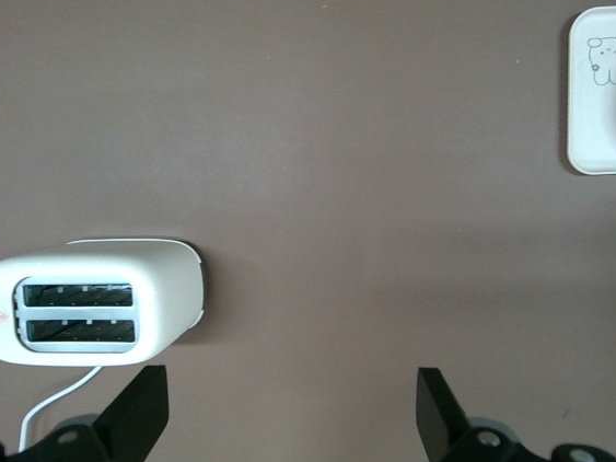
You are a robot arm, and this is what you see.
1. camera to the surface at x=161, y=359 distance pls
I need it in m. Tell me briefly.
0.637 metres or so.
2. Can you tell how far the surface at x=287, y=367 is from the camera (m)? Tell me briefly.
It's about 0.625 metres away.
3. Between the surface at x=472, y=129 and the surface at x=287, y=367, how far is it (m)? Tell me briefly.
I'd say 0.431 metres.
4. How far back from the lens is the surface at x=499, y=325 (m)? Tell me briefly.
Roughly 0.600 metres from the viewpoint.
